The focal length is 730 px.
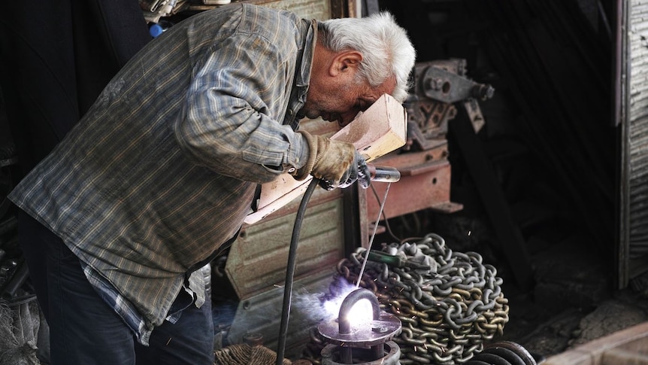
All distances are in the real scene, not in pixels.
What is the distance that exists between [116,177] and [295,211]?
2107 millimetres

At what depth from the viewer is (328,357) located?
284 centimetres

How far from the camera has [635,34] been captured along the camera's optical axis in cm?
564

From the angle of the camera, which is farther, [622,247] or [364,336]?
[622,247]

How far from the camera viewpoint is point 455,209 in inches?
197

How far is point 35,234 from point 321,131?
85.4 inches

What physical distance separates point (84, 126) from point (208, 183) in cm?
44

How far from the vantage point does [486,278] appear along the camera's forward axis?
382 centimetres

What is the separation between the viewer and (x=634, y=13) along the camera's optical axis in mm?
5562

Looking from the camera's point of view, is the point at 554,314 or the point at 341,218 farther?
the point at 554,314

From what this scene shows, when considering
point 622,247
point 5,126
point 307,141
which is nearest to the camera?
point 307,141

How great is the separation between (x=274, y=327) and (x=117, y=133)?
91.0 inches

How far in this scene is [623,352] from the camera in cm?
202

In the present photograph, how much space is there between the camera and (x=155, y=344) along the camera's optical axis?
2.70 meters

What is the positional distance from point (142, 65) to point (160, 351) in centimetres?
107

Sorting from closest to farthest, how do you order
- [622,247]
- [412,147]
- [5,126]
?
[5,126] → [412,147] → [622,247]

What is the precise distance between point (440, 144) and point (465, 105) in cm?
44

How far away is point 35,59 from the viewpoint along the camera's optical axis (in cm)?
304

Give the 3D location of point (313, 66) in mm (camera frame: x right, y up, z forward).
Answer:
(-36, 380, 2412)

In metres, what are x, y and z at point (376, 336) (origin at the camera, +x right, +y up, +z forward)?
(0.20, -0.58, 2.77)

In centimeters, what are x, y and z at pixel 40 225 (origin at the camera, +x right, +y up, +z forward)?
(-93, -14, 240)

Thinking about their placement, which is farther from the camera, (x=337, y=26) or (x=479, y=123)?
(x=479, y=123)

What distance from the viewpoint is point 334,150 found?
222 cm
